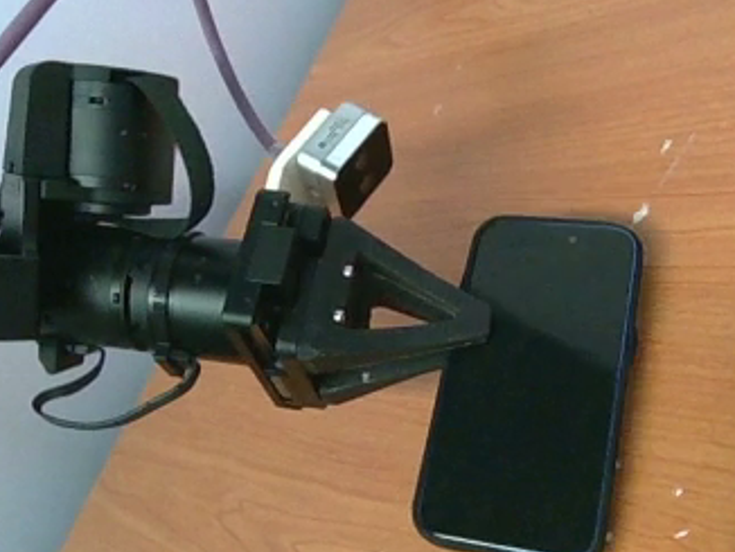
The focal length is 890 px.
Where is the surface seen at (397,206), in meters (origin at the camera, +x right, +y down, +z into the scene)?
(0.020, -0.044, 0.568)

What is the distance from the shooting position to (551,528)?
33.5 cm

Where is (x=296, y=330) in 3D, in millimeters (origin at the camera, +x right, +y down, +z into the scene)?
(-28, 22, 359)

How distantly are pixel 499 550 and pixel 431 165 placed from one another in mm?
284

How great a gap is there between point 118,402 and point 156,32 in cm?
33.0

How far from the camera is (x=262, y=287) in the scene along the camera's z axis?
35.3cm

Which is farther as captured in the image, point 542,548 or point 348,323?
point 348,323

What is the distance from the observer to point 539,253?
0.404 metres

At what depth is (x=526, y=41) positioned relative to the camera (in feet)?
1.824

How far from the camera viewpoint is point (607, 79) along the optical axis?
476mm

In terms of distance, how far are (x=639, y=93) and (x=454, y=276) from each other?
0.135m

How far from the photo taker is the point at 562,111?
1.609 ft

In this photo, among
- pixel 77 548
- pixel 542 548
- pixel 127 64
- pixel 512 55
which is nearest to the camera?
pixel 542 548

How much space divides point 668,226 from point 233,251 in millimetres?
193

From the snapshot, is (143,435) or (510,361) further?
(143,435)

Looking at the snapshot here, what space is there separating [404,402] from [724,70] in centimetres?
22.6

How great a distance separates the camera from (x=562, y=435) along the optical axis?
1.148 ft

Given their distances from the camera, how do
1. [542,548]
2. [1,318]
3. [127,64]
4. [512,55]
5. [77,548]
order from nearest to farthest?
[542,548], [1,318], [512,55], [77,548], [127,64]

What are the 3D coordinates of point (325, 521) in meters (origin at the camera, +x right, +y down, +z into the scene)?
(-0.022, 0.129, 0.458)

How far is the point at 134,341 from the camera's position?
1.281 ft

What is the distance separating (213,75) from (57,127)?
47.6 centimetres

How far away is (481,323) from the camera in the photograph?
0.374 meters

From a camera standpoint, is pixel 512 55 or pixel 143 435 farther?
pixel 143 435
